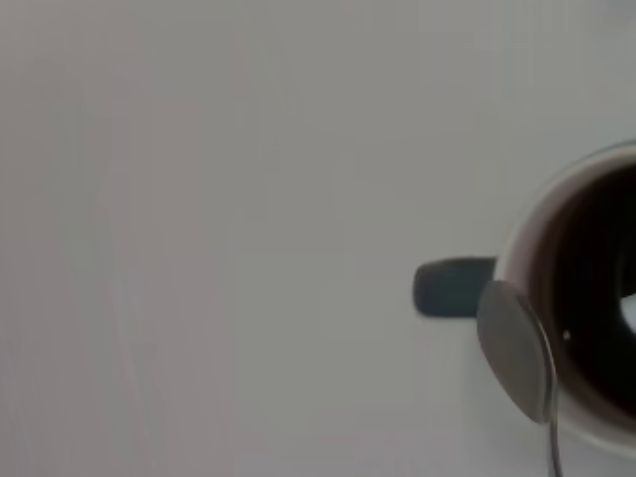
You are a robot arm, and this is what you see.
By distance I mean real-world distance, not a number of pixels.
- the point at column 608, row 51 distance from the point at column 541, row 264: 8.8 cm
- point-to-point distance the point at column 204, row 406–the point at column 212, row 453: 1.8 cm
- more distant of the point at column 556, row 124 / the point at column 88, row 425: the point at column 88, row 425
